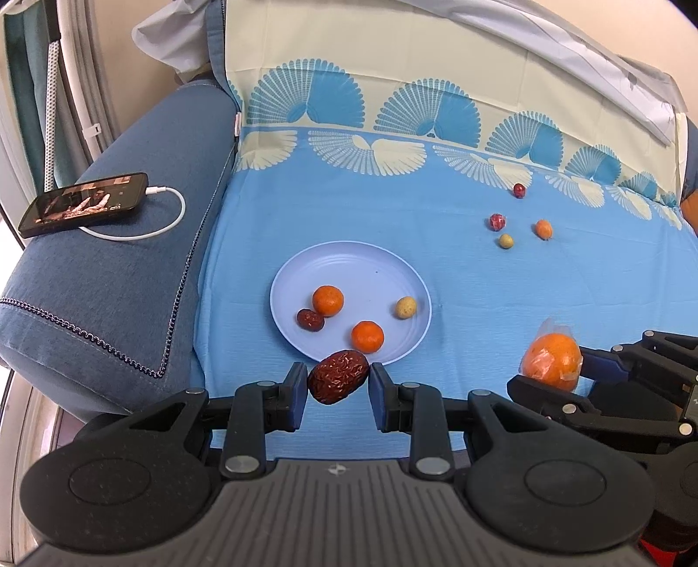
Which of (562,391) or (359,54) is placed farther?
(359,54)

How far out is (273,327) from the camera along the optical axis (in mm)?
381

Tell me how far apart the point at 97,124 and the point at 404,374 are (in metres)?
0.86

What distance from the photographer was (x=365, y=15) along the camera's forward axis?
507 millimetres

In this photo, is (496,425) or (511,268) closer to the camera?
(496,425)

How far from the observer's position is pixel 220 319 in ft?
1.23

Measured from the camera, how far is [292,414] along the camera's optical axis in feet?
0.32

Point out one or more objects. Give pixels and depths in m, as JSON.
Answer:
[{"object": "wrinkled dark red date", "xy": [338, 376], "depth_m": 0.137}, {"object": "phone", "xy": [83, 203], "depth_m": 0.256}, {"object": "yellowish fruit", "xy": [405, 307], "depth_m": 0.392}, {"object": "wrapped orange", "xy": [553, 360], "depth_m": 0.142}, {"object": "pale blue plate", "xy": [349, 271], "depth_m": 0.447}]

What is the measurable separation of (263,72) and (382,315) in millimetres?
569

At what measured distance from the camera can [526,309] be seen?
43.2 cm

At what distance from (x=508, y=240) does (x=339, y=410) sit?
0.40m

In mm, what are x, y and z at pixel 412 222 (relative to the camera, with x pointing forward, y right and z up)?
(541, 125, 117)

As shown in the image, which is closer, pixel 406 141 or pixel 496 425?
pixel 496 425

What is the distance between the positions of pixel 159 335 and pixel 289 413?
0.831 ft

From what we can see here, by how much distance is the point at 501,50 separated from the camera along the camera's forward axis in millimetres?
548

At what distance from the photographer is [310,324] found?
0.38 metres

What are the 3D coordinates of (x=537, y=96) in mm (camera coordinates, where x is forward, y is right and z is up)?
(619, 519, 510)

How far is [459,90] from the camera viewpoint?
627mm
